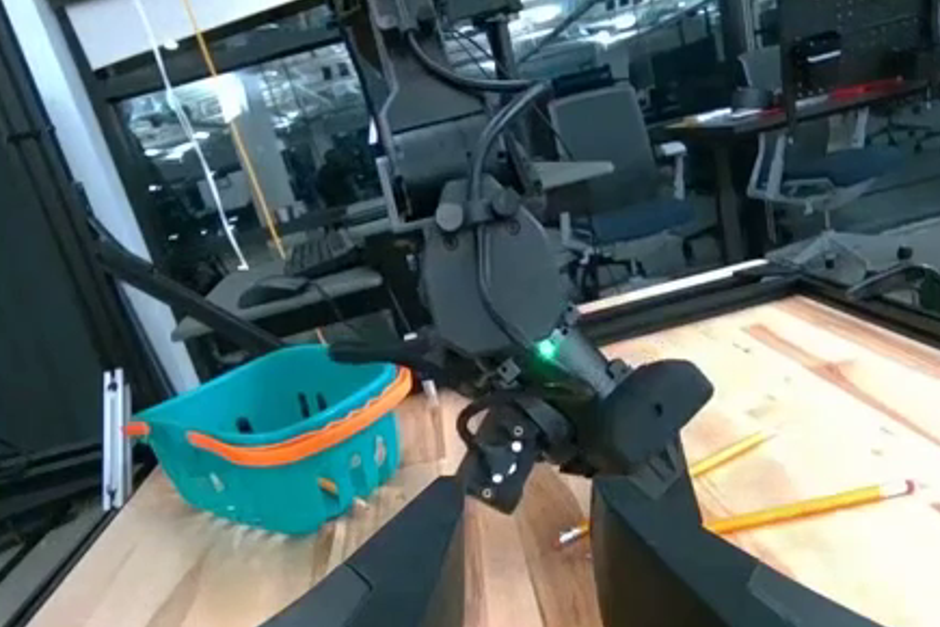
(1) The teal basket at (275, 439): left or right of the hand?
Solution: left
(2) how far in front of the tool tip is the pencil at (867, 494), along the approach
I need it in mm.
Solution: ~258 millimetres
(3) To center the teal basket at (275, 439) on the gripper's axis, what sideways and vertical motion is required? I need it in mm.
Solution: left 139 millimetres, down 143 millimetres
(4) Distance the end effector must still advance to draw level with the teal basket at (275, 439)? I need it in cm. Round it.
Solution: ~33 centimetres
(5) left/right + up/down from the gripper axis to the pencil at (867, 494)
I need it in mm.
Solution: right 220 millimetres, down 145 millimetres
